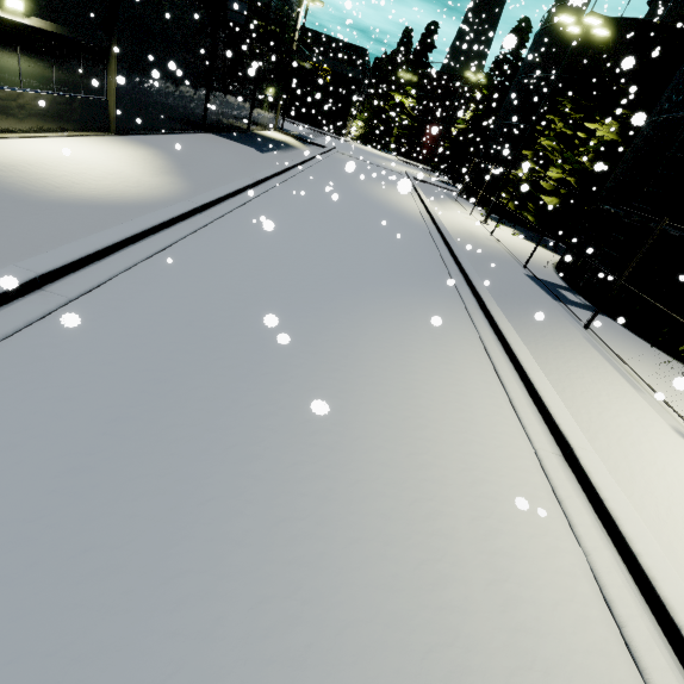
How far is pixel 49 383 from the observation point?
12.2ft

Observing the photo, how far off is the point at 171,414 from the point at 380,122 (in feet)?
212

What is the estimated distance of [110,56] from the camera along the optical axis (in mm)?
11917

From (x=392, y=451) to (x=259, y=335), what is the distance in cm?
253

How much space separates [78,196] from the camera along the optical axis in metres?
8.40

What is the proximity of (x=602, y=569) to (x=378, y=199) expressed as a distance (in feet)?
59.9

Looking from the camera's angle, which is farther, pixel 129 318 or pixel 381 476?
pixel 129 318

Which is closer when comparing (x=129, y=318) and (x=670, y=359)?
(x=129, y=318)

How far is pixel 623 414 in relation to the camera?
23.3 feet

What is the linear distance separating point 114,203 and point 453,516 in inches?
374

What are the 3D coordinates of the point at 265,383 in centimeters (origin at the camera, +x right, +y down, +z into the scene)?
(-97, 51, 475)

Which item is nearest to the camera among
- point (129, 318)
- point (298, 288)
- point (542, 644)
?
point (542, 644)

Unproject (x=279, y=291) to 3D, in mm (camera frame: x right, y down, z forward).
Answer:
(-1177, -952, 7056)

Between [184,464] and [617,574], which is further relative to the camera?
[617,574]

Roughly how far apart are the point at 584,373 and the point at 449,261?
5746 millimetres

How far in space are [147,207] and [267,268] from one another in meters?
3.94

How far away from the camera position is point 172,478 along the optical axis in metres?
3.31

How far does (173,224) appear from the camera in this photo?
7930mm

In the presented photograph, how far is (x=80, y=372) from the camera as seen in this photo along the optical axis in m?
3.94

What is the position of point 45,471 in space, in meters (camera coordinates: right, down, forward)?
(-2.38, 1.03, 3.00)

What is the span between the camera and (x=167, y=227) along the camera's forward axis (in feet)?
25.3

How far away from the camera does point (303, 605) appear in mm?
2830

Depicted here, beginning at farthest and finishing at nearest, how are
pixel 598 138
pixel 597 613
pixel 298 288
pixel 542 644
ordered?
pixel 598 138 → pixel 298 288 → pixel 597 613 → pixel 542 644
